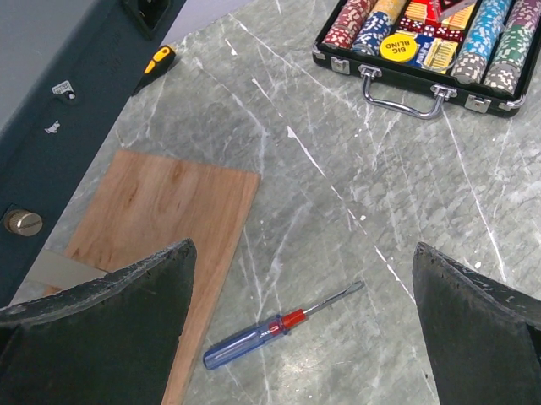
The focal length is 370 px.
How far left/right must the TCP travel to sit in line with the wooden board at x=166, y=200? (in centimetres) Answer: 19.9 cm left or so.
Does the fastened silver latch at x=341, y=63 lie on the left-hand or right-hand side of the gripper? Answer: Confirmed: right.
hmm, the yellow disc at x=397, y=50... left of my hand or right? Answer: Right!
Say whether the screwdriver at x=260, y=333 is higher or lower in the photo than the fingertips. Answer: In the photo, the screwdriver at x=260, y=333 appears lower than the fingertips.
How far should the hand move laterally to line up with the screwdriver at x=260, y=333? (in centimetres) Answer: About 5.7 cm left.
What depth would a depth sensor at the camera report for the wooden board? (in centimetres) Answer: About 48.4 cm.
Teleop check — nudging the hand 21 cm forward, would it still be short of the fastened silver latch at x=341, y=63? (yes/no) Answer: yes
